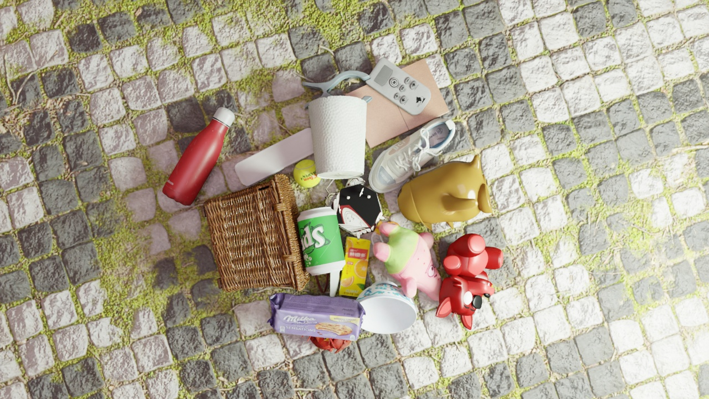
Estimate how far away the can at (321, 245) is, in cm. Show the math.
Edges: (314, 208), (326, 273)
Actual size across the line of sight: about 14.5 cm
Size in pixels = sqrt((326 - 314)^2 + (273 - 208)^2) = 66 px
Focal length: about 510 px
Distance from the camera = focal length * actual size / size in pixels = 510 * 14.5 / 66 = 112.0 cm
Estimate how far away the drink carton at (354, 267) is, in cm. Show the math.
Edges: (358, 239), (350, 296)
Actual size across the line of sight: about 13.6 cm
Size in pixels = sqrt((358 - 350)^2 + (296 - 239)^2) = 58 px
Distance from the camera = focal length * actual size / size in pixels = 510 * 13.6 / 58 = 119.6 cm
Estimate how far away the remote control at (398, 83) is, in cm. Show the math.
Edges: (373, 69), (426, 106)
Actual size across the line of sight: about 15.3 cm
Size in pixels = sqrt((426 - 373)^2 + (106 - 69)^2) = 65 px
Distance from the camera = focal length * actual size / size in pixels = 510 * 15.3 / 65 = 120.0 cm
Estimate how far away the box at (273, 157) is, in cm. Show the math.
Edges: (238, 177), (312, 139)
Actual size across the line of sight: about 19.4 cm
Size in pixels = sqrt((312 - 238)^2 + (177 - 139)^2) = 83 px
Distance from the camera = focal length * actual size / size in pixels = 510 * 19.4 / 83 = 119.2 cm
